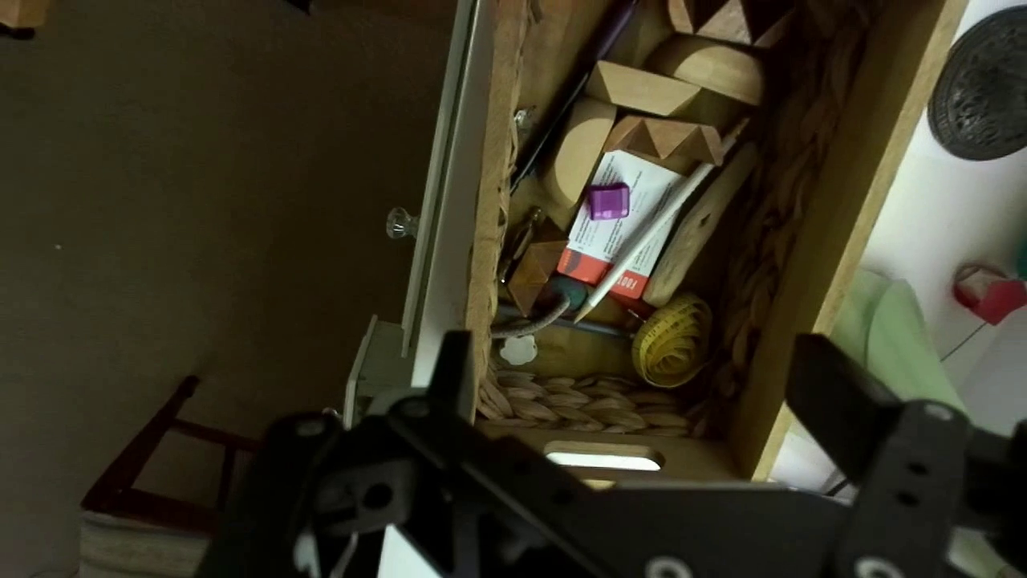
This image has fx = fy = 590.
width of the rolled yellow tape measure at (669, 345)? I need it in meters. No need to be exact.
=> 0.07 meters
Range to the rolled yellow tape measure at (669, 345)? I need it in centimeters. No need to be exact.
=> 42 centimeters
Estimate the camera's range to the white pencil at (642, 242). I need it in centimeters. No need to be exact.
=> 40 centimeters
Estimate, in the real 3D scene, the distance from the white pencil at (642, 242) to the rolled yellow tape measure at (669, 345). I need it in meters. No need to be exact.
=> 0.08 meters
